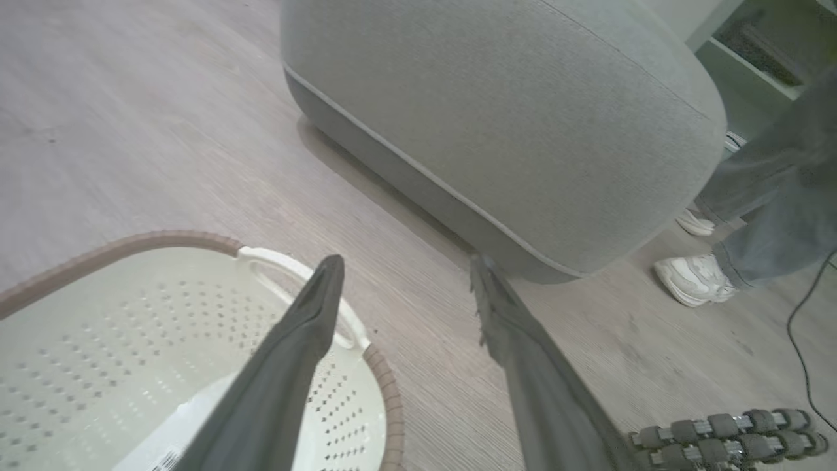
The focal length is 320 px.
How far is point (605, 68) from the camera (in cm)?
29.9
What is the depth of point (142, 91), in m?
0.492
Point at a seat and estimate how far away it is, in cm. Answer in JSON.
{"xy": [509, 131], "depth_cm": 35.9}
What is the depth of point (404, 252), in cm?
49.2
